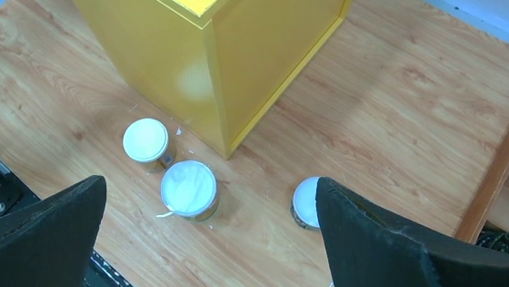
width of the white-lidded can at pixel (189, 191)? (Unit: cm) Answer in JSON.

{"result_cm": 7.6}

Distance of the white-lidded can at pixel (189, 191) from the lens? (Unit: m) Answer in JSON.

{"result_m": 0.474}

